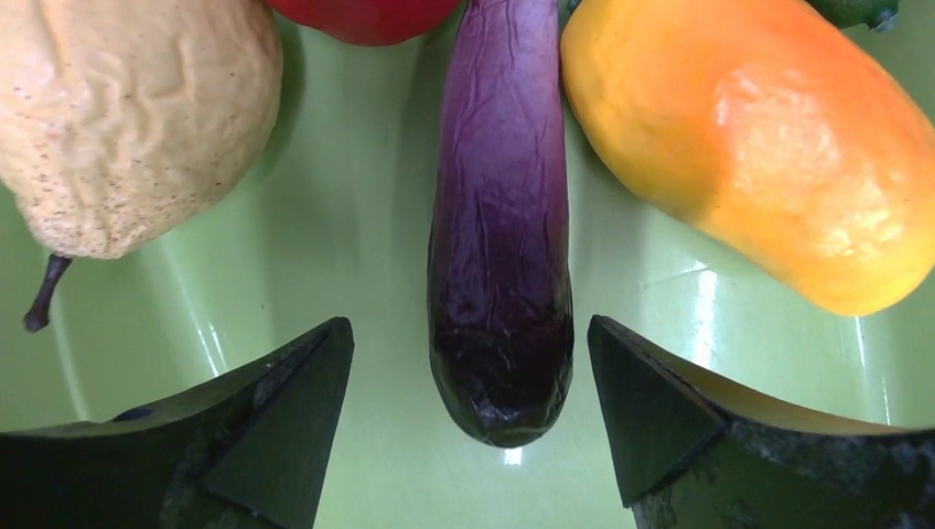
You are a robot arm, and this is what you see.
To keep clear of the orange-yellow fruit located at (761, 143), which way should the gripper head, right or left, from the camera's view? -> left
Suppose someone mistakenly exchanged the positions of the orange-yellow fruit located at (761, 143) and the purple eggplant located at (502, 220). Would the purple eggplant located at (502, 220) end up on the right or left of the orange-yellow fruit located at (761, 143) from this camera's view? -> right
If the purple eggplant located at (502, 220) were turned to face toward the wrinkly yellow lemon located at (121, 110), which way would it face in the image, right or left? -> left
